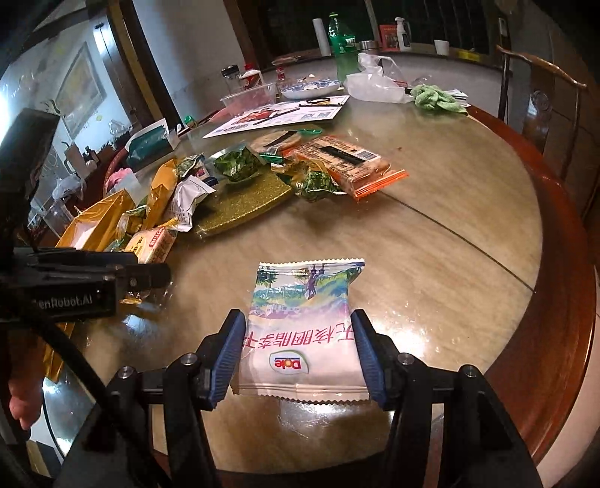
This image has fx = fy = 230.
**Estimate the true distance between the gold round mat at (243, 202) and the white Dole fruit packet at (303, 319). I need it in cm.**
About 17.4 cm.

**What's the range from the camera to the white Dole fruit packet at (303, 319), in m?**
0.116 m, roughly.

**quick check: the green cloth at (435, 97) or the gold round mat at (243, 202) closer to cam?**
the gold round mat

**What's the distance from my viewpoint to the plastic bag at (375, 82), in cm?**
I'd estimate 35.0 cm.

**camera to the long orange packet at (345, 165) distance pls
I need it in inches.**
Its depth is about 8.0 in.

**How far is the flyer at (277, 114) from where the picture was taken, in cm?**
Approximately 45.1 cm.

